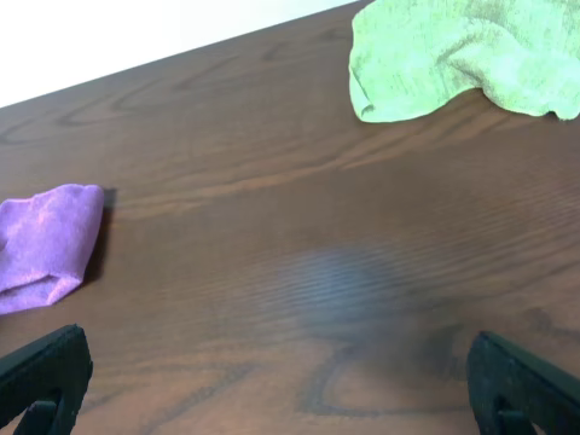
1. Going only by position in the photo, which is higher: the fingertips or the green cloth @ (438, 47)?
the green cloth @ (438, 47)
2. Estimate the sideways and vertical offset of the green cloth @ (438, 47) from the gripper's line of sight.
0.171 meters to the right, then 0.062 meters up
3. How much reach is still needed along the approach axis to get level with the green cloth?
about 0.379 meters
